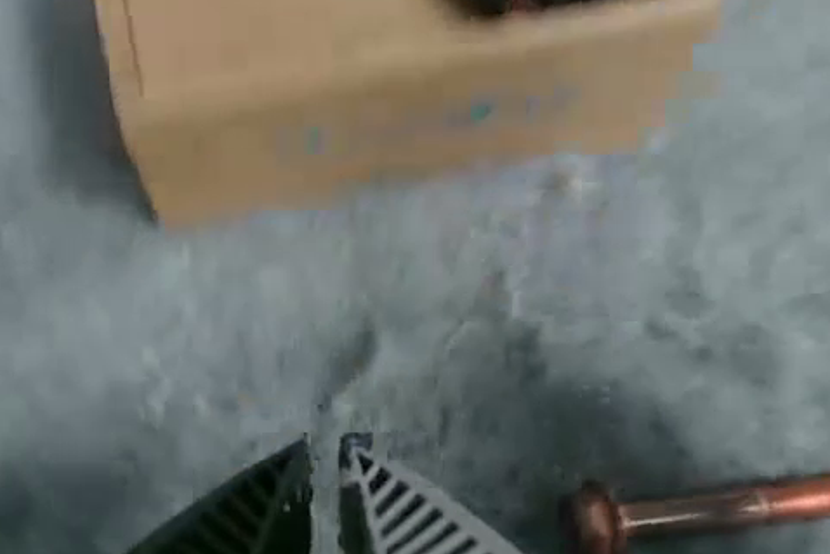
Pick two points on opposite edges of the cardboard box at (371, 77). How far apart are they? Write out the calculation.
Actual size ~ 14.7 cm
Endpoints: (110, 77), (679, 77)
Size in the image = 679 - 110 = 569 px
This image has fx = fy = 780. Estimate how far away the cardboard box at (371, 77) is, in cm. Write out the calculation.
Distance from the camera = focal length * actual size / size in the image = 780 * 14.7 / 569 = 20.2 cm
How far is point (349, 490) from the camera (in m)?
0.120
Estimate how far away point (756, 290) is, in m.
0.223
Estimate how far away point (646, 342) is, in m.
0.216
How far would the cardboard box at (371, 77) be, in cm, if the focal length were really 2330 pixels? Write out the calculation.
Distance from the camera = focal length * actual size / size in the image = 2330 * 14.7 / 569 = 60.2 cm
